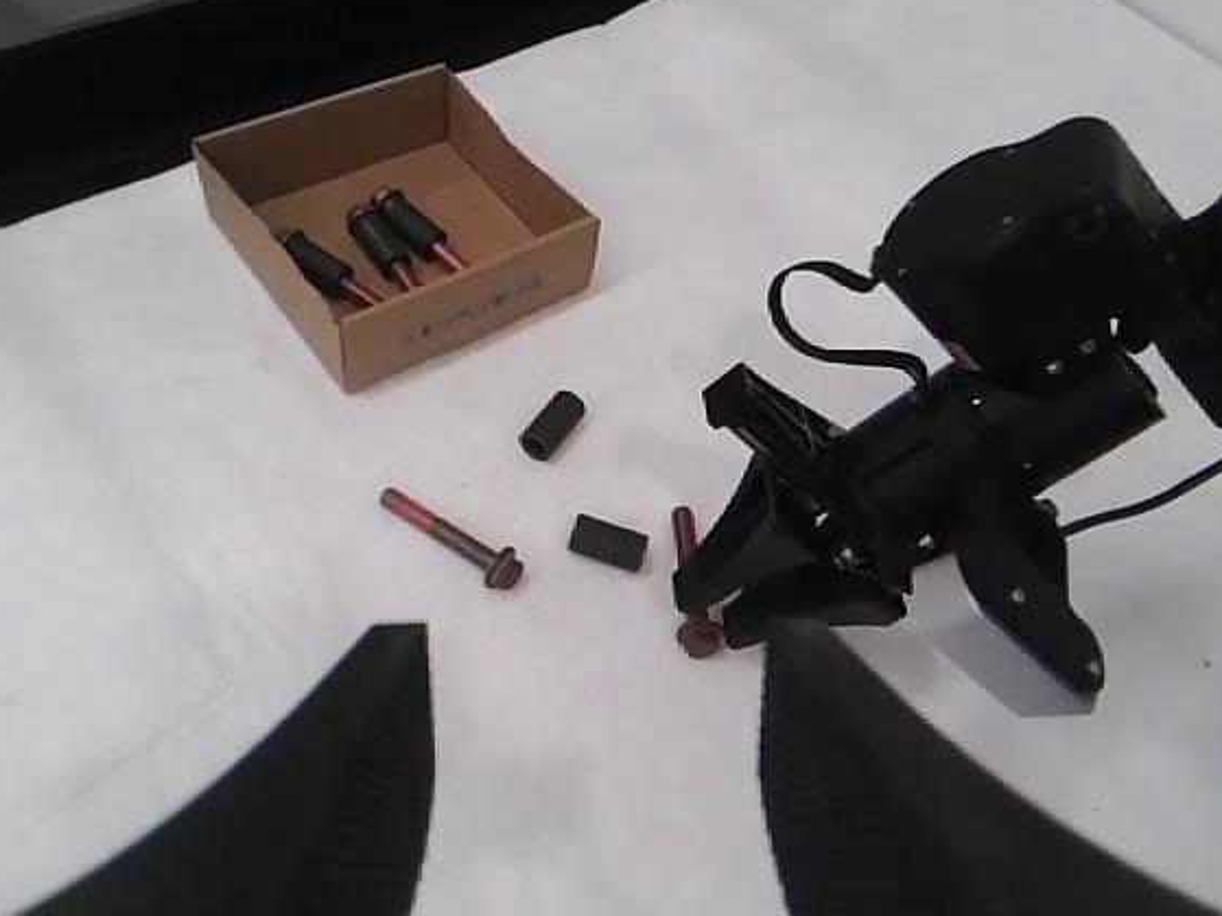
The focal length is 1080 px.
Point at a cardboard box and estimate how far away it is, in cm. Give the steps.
Location: (294, 167)
Opposite edges: (255, 272), (528, 159)
Apparent span = √((528 − 255)² + (272 − 159)²) = 295 px
Real span ≈ 16.0 cm
Distance from the camera = focal length × real span / apparent span = 1080 × 16.0 / 295 = 58.6 cm
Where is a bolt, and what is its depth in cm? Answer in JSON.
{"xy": [503, 569], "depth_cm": 47.1}
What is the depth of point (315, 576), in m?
0.473
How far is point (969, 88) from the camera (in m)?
0.766
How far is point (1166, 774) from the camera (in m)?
0.465
